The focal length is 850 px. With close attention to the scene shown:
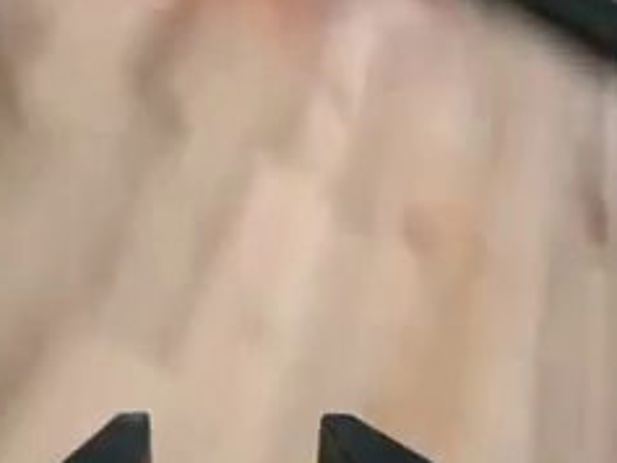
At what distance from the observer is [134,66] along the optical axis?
480mm

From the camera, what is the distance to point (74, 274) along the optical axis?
0.378 meters

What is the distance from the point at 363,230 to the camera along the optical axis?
0.485 meters

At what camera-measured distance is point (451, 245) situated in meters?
0.511

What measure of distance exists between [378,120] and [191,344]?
227mm

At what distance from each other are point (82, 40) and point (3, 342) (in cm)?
20.3

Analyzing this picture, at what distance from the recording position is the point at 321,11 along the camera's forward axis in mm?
599

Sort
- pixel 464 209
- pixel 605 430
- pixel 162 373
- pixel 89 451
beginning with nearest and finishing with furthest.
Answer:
pixel 89 451 < pixel 162 373 < pixel 605 430 < pixel 464 209

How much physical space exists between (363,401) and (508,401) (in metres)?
0.089

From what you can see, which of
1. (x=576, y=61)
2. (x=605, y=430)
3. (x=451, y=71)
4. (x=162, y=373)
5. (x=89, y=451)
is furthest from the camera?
(x=576, y=61)

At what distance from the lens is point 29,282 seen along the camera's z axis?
0.365 meters

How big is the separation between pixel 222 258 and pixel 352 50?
0.729 feet

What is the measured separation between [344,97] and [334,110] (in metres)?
0.018

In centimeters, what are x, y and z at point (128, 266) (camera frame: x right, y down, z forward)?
(-8.6, 1.7, 39.5)

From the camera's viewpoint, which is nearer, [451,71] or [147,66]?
[147,66]

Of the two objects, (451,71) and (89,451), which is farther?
(451,71)

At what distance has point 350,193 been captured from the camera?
1.635 ft

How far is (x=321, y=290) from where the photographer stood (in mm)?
443

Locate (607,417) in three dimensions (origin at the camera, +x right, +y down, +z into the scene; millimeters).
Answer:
(160, 102, 485)

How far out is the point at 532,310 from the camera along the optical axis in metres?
0.508

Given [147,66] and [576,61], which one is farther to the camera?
[576,61]

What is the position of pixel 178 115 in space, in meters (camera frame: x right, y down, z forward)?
(-0.074, -0.064, 0.473)

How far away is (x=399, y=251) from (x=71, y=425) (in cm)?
22.1
